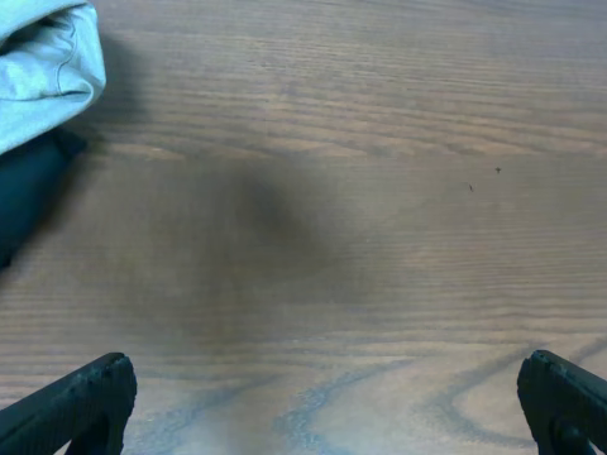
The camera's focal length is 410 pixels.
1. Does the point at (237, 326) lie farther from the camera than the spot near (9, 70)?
Yes.
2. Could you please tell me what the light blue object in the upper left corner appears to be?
It appears to be a piece of folded or crumpled fabric with a visible seam.
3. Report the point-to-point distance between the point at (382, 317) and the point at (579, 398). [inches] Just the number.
10.0
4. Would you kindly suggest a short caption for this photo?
Gripper above a wood-grain surface
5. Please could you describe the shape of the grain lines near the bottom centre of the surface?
Curved and wavy
